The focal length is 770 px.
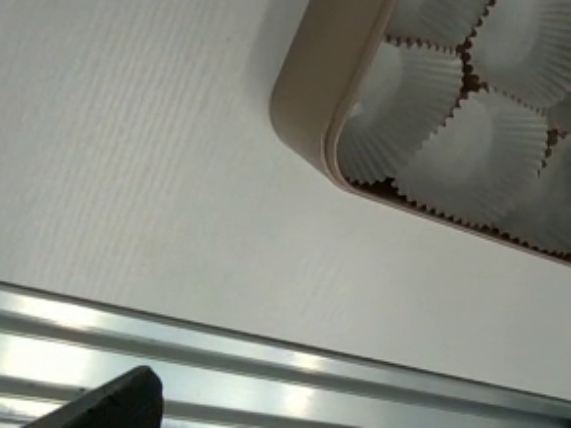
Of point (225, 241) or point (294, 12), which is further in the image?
point (225, 241)

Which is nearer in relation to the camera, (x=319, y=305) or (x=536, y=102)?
(x=536, y=102)

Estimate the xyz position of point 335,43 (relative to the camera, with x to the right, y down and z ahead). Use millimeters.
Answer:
(20, -64, 293)

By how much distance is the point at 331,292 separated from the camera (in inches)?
14.97

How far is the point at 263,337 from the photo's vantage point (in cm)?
37.5

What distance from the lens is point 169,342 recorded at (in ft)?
1.167

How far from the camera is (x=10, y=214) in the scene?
30.8 centimetres

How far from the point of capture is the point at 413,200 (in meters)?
0.340

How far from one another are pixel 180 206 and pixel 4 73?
84 millimetres

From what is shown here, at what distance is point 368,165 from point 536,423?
0.260 meters

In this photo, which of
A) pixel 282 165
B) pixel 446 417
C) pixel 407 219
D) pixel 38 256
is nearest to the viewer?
pixel 38 256

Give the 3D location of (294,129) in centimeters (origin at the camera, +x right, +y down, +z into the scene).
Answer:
(0.4, -3.3, 31.1)

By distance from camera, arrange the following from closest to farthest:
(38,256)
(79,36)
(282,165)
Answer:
(79,36)
(38,256)
(282,165)

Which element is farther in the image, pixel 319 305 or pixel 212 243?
pixel 319 305

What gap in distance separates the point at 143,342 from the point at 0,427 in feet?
0.224

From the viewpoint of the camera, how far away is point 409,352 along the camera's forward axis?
0.416 metres

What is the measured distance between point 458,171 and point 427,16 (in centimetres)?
7.5

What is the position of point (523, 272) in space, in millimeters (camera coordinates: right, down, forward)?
(137, 34, 425)

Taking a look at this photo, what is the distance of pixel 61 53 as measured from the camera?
0.961 feet

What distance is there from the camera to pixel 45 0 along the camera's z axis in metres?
0.285

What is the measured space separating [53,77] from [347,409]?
22.8 cm

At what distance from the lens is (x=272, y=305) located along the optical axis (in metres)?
0.370
